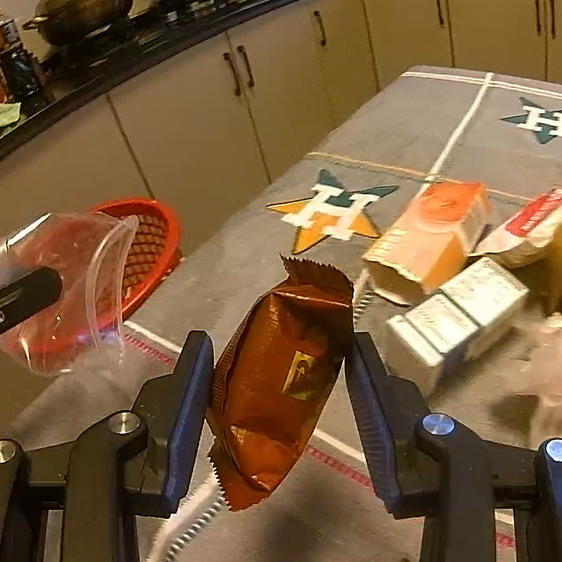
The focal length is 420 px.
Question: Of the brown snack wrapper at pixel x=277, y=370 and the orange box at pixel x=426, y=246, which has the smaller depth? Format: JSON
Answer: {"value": "brown snack wrapper"}

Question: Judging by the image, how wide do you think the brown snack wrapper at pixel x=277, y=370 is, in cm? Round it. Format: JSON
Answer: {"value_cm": 3}

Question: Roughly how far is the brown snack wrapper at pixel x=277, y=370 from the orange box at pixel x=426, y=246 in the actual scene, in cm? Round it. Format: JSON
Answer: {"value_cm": 17}

